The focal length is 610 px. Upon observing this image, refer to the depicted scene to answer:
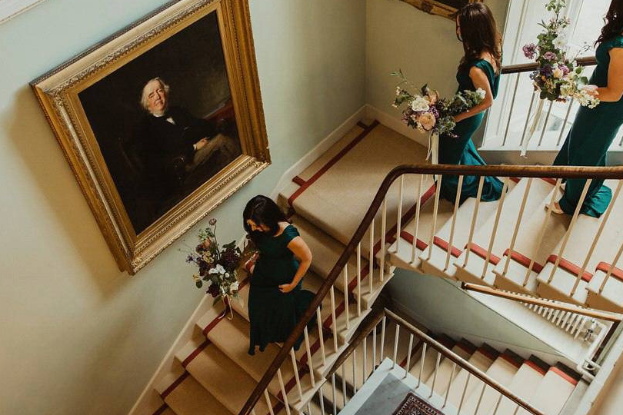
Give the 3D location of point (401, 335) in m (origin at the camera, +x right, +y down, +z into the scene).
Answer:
(1.04, 1.47, 7.07)

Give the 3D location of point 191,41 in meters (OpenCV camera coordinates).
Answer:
(-0.76, -1.04, 3.80)

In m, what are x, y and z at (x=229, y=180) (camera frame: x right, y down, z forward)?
(-0.64, -0.21, 4.76)

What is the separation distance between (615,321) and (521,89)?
1.98m

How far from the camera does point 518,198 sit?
4.82m

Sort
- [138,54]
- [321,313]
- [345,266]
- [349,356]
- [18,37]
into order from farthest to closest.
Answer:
[349,356]
[321,313]
[345,266]
[138,54]
[18,37]

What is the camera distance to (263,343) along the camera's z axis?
4886mm

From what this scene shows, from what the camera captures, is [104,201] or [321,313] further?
[321,313]

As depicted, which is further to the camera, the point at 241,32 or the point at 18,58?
the point at 241,32

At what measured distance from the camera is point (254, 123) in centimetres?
468

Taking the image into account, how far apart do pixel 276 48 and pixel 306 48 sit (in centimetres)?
37

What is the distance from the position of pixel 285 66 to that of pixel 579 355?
4.02 metres

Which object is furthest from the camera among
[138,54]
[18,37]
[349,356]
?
[349,356]

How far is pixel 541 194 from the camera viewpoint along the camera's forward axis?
15.9 feet

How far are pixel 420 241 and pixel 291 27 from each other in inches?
75.2

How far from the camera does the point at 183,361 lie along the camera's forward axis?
17.4 ft

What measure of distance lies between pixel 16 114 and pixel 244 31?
1.60 meters

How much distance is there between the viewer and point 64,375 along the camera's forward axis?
14.2ft

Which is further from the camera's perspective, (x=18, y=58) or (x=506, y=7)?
(x=506, y=7)

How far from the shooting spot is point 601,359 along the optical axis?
18.6 feet

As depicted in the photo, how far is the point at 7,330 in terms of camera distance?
374 centimetres

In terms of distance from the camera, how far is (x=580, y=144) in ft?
13.0

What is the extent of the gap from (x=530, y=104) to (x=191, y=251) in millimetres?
2938
